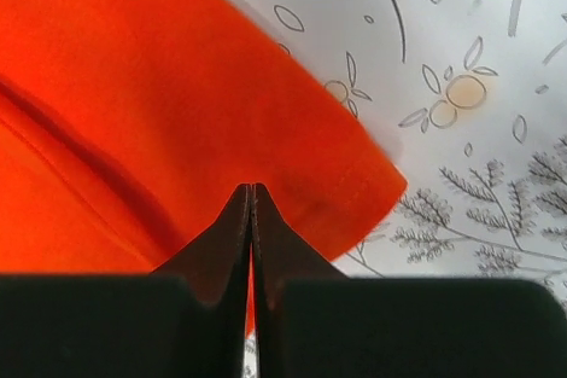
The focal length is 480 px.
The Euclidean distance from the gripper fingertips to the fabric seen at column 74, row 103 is 7 centimetres.
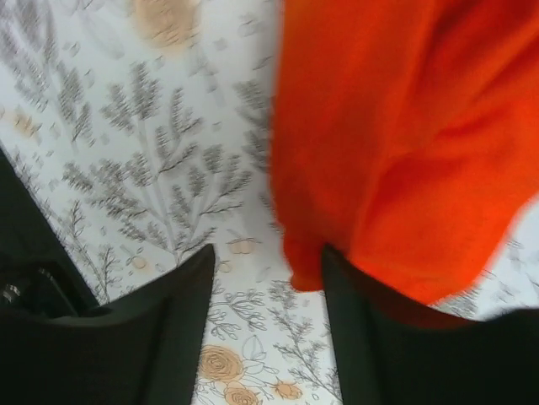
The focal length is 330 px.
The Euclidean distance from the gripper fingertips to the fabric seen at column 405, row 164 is 7 centimetres.
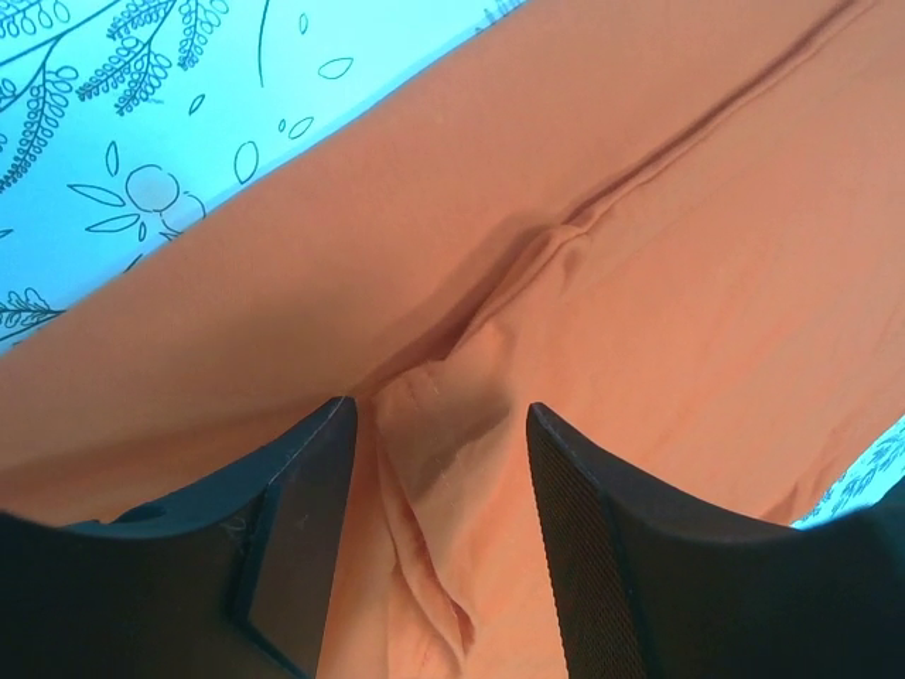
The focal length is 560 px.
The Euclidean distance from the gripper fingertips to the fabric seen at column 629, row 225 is 9 centimetres.
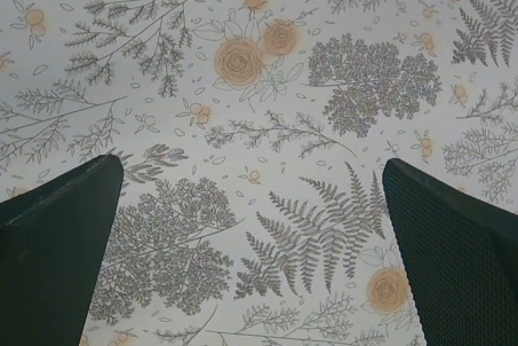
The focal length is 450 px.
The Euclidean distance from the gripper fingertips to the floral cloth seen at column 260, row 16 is 24 centimetres.
